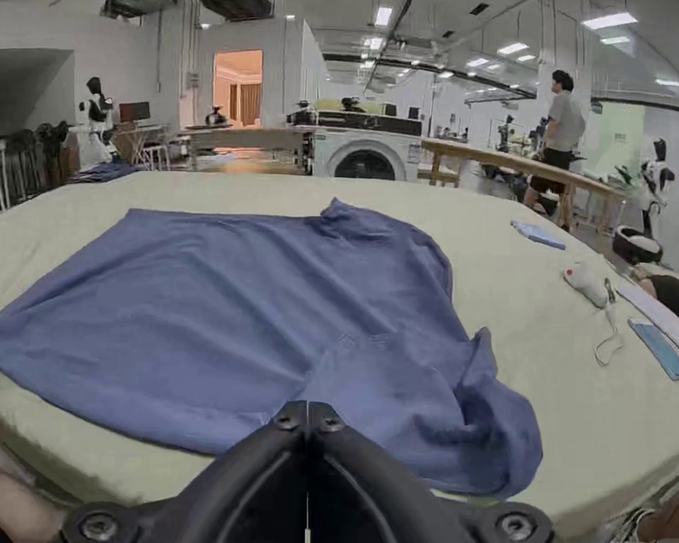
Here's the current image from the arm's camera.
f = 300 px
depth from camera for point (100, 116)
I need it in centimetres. approximately 263.4 centimetres
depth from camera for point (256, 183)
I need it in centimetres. approximately 94.8 centimetres
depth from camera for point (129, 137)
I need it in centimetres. approximately 358.6 centimetres
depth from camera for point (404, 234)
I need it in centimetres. approximately 52.8 centimetres
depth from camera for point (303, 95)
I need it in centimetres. approximately 579.1 centimetres
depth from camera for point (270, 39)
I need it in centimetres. approximately 494.6 centimetres
